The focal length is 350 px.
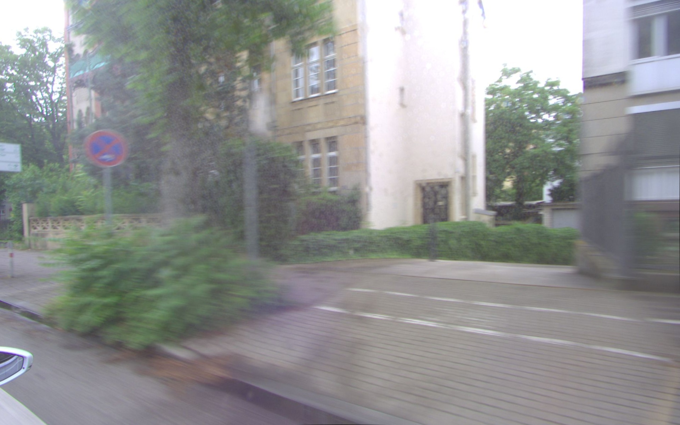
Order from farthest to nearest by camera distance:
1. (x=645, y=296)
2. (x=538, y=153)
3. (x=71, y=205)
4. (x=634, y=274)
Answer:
1. (x=538, y=153)
2. (x=71, y=205)
3. (x=634, y=274)
4. (x=645, y=296)

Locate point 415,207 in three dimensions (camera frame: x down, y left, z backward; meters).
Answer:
(-0.61, -4.19, -19.23)

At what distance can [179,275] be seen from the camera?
4702 mm

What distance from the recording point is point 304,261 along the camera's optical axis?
30.7 feet

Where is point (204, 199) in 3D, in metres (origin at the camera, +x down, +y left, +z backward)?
(-0.76, 5.54, -14.20)

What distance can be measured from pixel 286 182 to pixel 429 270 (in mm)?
4032

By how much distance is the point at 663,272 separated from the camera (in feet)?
20.9

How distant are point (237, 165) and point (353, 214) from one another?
640 cm

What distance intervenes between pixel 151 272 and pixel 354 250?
6.21 m

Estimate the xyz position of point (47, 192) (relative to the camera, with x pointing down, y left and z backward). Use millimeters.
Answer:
(-1119, 13132, -15567)

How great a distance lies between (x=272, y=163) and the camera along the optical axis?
8393 mm

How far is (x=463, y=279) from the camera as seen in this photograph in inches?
265

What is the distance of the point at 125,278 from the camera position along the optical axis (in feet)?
15.9

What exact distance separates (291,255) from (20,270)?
760cm

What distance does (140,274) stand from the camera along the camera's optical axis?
484cm

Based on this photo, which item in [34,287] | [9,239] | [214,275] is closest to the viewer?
[214,275]

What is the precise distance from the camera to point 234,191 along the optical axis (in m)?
8.57

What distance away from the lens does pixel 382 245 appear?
10.9 meters

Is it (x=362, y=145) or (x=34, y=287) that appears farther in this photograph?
(x=362, y=145)

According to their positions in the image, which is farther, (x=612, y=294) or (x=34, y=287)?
(x=34, y=287)

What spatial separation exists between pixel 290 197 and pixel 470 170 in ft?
47.4

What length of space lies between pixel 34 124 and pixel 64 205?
17104 mm

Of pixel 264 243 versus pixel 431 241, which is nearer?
pixel 264 243
